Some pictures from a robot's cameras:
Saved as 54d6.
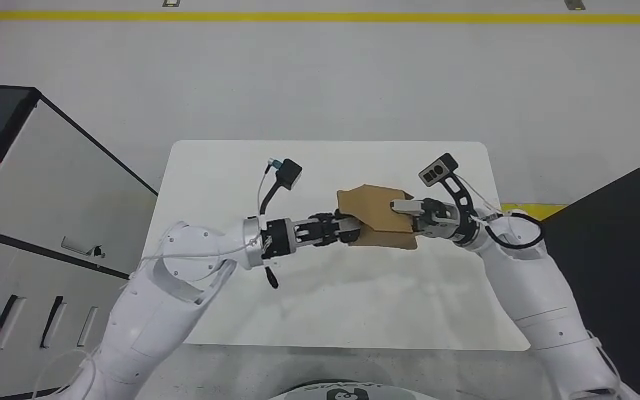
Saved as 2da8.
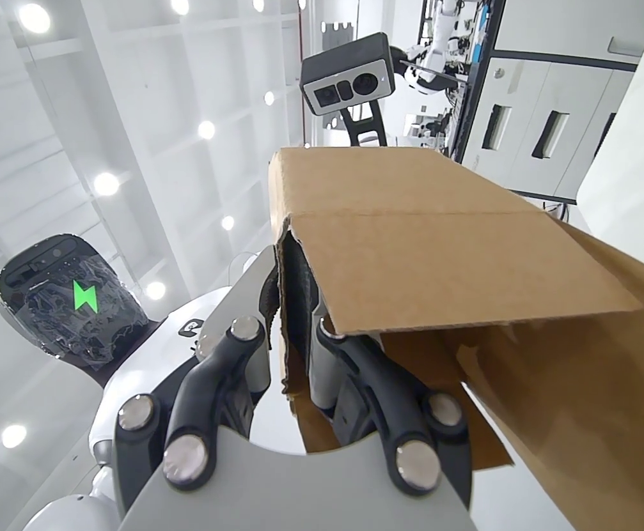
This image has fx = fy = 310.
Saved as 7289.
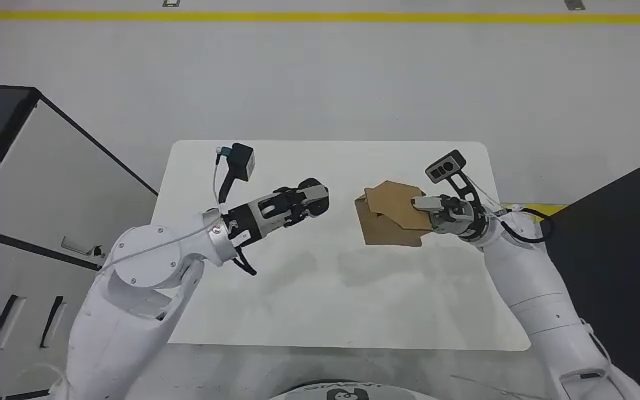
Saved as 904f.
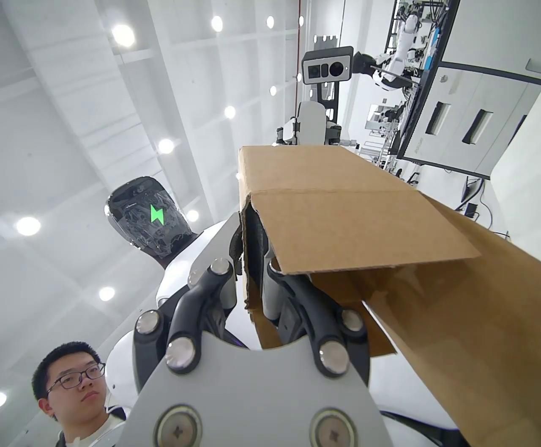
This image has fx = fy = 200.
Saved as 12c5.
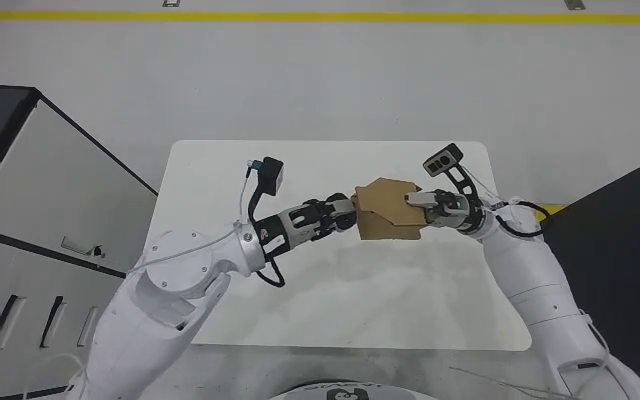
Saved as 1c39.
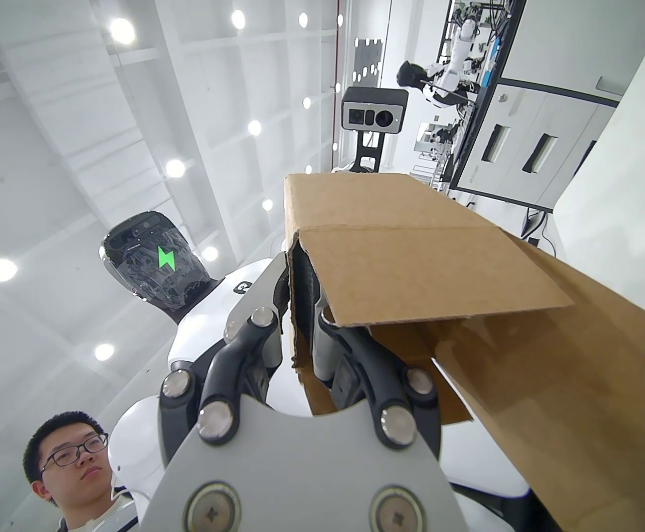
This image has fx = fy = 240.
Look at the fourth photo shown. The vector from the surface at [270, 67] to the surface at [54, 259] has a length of 5613 mm.
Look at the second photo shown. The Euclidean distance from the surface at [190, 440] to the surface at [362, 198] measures 86 mm.
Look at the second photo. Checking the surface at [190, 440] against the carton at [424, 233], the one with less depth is the surface at [190, 440].
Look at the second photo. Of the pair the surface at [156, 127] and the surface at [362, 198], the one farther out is the surface at [156, 127].
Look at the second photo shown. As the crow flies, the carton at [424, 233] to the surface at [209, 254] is 4834 mm.
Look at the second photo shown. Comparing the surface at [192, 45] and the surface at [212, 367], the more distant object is the surface at [192, 45].
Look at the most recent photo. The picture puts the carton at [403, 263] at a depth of 86 mm.
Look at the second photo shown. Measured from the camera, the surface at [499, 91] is 744 mm away.
